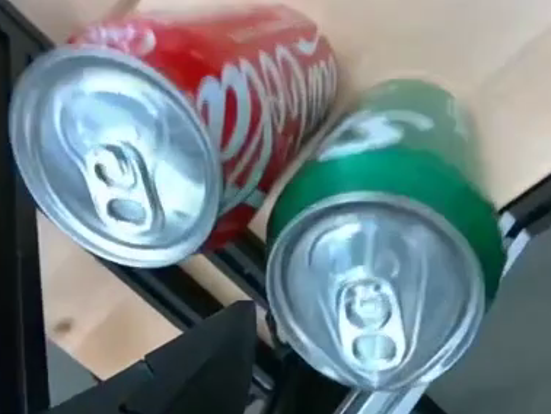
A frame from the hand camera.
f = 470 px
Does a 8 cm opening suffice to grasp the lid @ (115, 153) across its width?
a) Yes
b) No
a
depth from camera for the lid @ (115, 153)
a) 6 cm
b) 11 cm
b
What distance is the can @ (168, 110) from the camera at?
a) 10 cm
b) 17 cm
a
